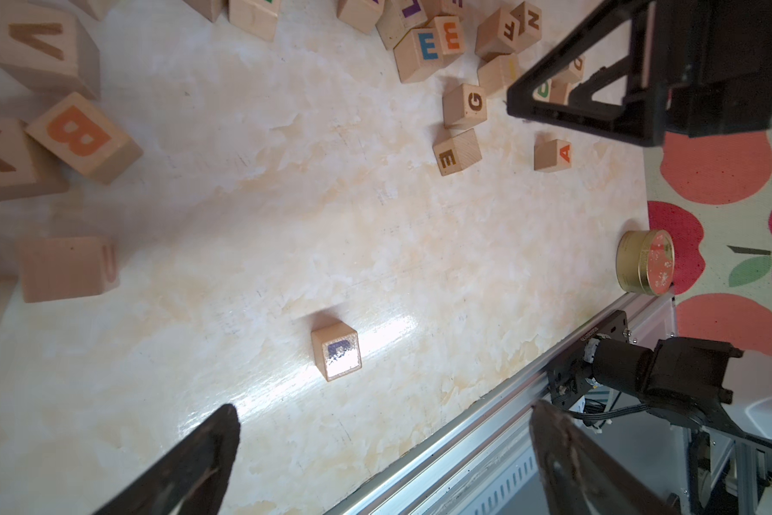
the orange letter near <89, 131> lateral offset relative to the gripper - Left: 15 centimetres
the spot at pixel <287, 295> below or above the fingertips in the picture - Above
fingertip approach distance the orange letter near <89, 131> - 10 centimetres
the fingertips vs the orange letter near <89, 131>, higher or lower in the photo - Lower
